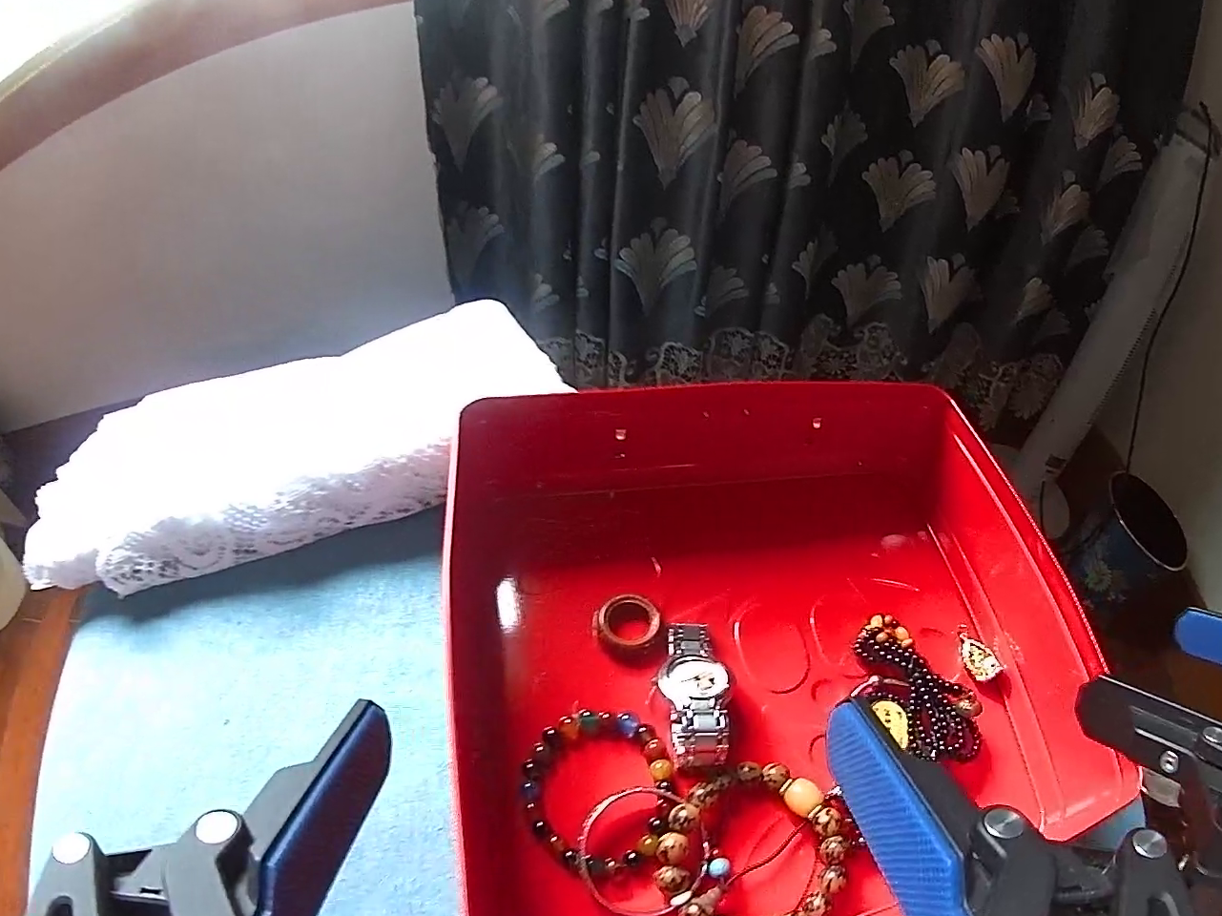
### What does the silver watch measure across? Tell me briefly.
Measured across, the silver watch comes to 2.4 cm.

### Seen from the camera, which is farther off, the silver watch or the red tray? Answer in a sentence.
For the silver watch versus the red tray, the deeper object is the red tray.

